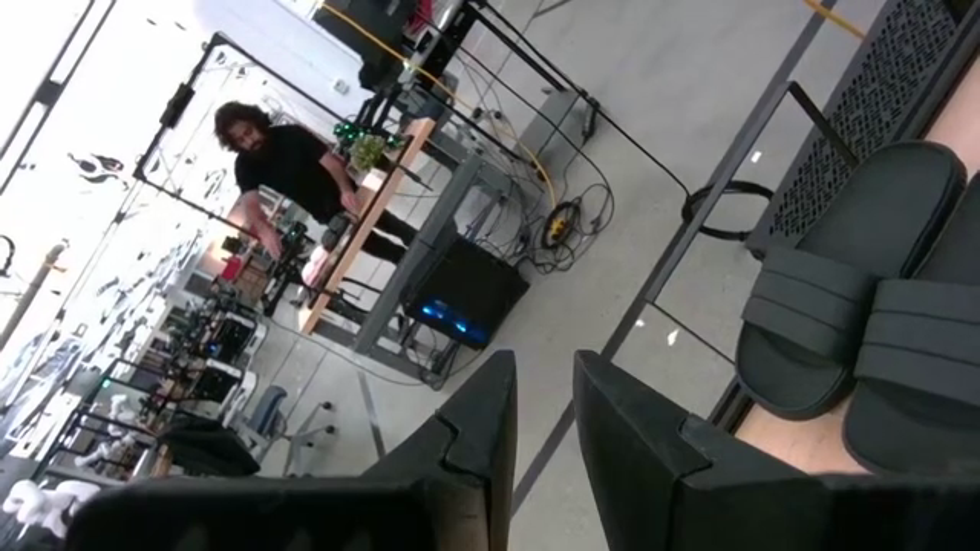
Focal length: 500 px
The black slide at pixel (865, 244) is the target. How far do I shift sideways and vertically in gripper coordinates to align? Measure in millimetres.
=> right: 271 and down: 46
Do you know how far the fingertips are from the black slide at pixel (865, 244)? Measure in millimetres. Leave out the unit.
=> 381
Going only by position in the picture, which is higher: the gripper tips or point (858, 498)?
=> the gripper tips
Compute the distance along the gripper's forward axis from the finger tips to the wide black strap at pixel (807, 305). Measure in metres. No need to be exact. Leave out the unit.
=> 0.24
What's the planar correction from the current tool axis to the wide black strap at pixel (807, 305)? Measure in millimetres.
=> right: 219 and down: 85
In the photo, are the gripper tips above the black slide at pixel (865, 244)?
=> no
